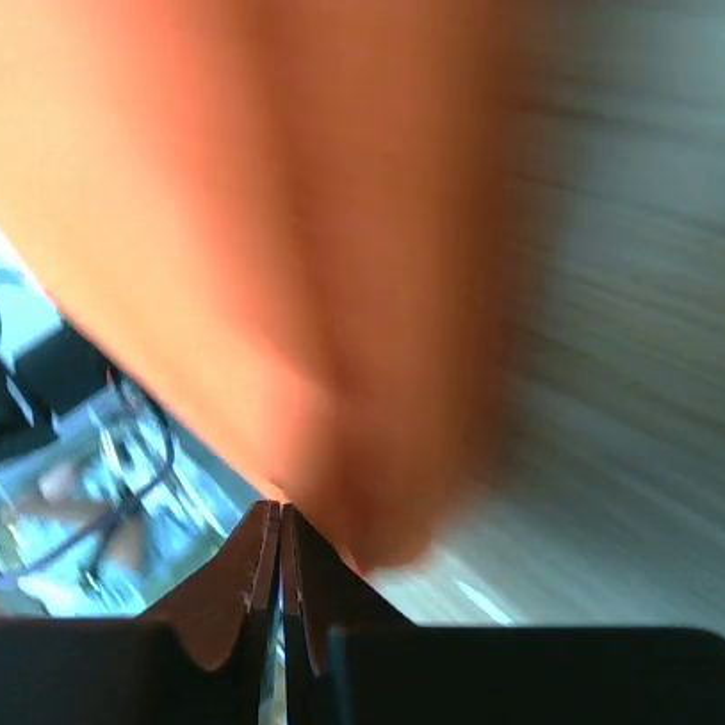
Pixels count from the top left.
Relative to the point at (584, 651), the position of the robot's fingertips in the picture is higher.
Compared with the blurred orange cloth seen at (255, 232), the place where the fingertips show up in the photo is lower.
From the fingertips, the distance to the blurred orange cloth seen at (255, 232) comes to 7.3 cm.
